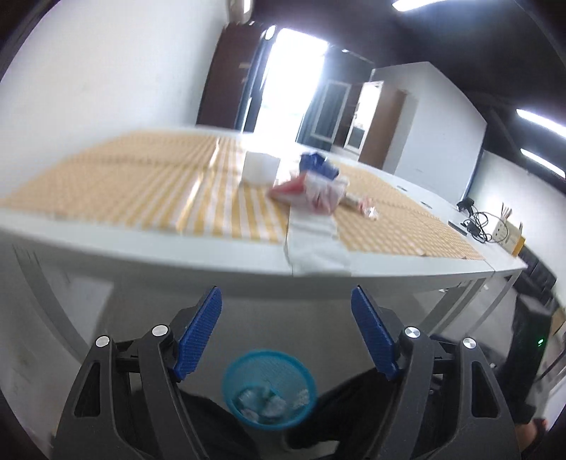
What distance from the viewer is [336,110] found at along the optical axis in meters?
2.987

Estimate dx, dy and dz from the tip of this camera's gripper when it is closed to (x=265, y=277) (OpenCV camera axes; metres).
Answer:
(-0.017, 0.002, 0.053)

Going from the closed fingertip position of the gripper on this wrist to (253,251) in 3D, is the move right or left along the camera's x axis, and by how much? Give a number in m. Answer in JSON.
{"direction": "left", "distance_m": 0.029}

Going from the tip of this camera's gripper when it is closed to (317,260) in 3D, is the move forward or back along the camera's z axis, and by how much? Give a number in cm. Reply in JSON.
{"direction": "forward", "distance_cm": 8.5}

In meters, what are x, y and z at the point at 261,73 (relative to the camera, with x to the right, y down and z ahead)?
(-0.378, -2.584, 2.774)

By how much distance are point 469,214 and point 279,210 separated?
1.756 metres

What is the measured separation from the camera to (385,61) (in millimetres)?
2350

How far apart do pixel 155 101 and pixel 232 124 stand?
57.27 inches

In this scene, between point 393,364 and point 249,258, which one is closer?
point 393,364

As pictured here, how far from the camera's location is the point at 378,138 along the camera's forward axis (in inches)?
94.22

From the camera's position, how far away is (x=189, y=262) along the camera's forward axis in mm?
164

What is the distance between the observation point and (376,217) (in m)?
0.395

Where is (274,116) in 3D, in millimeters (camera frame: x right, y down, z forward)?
(-185, -1995, 3319)

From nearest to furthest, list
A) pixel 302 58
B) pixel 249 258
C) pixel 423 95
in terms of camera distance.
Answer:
pixel 249 258, pixel 423 95, pixel 302 58

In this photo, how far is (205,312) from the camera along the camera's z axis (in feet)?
0.325

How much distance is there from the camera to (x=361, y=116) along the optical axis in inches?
98.61

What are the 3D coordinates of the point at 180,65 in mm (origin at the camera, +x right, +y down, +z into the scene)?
(-700, -1123, 993)

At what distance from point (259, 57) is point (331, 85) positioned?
1.225 meters

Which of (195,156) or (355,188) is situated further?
(355,188)

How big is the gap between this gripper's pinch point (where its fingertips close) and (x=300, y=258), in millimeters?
84

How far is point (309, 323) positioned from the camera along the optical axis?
1.013 metres

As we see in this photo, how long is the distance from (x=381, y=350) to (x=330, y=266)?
0.437 feet

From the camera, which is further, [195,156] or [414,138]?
[414,138]

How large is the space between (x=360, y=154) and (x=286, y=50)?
2.269 meters

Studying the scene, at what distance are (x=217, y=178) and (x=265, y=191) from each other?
3.42 inches

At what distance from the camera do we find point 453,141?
223.5 cm

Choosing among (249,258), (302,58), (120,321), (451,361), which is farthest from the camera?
(302,58)
